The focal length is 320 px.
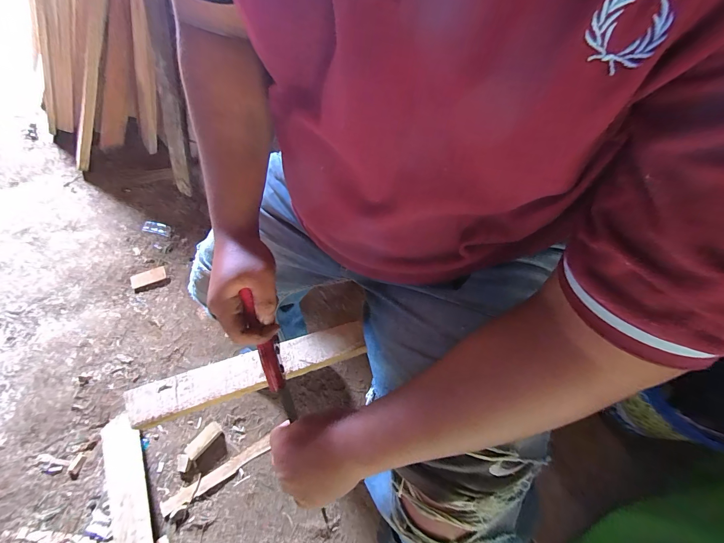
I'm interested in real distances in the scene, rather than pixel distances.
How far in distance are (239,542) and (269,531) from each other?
83 millimetres

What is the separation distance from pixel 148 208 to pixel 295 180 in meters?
1.239

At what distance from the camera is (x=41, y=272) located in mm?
1153

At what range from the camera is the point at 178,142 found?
1037mm

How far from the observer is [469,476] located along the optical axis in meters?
0.328

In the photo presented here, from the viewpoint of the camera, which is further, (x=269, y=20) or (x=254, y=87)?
(x=254, y=87)

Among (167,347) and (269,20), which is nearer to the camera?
(269,20)

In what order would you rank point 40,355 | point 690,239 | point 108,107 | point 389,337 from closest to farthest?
point 690,239 < point 389,337 < point 40,355 < point 108,107

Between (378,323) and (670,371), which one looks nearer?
(670,371)

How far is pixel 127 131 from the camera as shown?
128.2 centimetres

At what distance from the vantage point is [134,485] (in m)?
0.900

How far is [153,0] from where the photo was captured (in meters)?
0.833

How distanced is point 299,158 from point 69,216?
1421 mm

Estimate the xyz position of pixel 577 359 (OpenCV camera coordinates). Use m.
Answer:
(0.134, 0.055, 0.201)

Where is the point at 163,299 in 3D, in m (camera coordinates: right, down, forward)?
(-0.709, 0.102, 1.152)

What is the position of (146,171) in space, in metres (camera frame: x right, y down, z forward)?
(-0.872, -0.404, 1.301)

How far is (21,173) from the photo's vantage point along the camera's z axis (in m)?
1.274

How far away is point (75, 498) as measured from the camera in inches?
36.13

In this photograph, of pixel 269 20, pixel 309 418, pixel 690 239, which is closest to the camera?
pixel 690 239

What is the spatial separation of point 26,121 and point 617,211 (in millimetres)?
2078

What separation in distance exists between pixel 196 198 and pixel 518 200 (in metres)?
1.320

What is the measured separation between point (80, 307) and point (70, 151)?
2.357 ft

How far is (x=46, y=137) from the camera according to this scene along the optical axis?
4.466 ft
